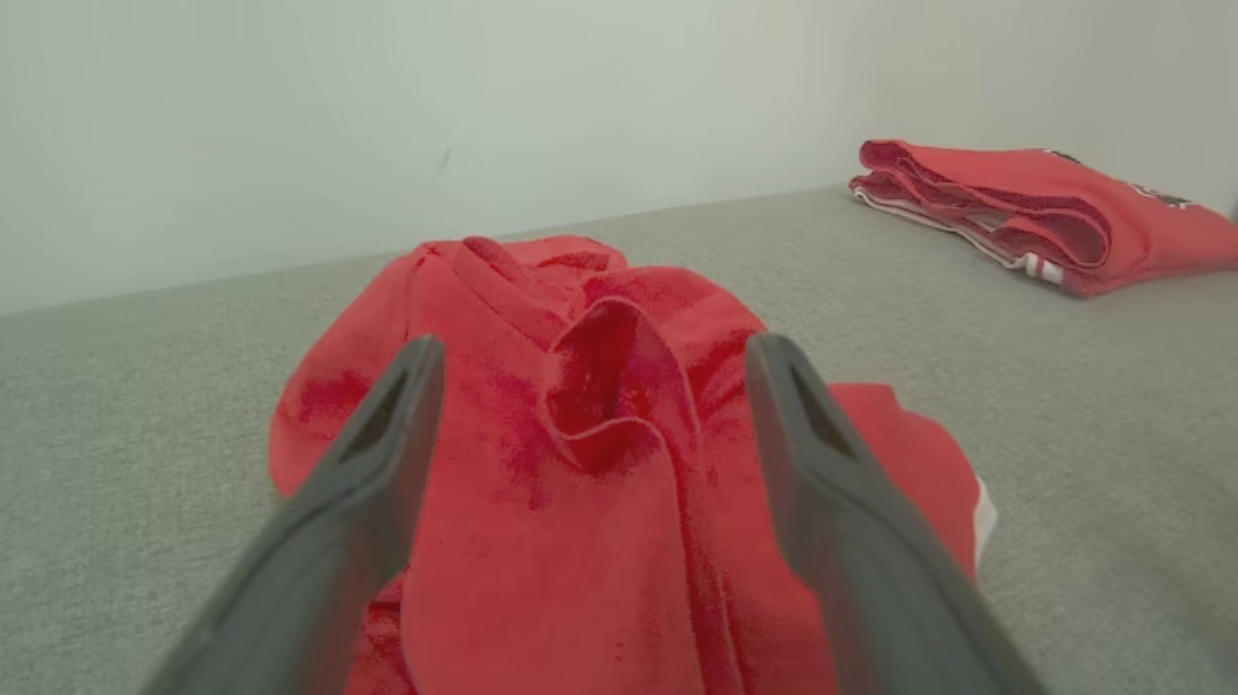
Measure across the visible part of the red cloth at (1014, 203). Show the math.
Actual size ~ 20.3 cm
Endpoints: (861, 147), (1196, 271)
Apparent size = sqrt((1196 - 861)**2 + (271 - 147)**2) = 357 px
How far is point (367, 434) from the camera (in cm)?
8.9
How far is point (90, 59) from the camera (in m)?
0.436
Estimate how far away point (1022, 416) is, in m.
0.289
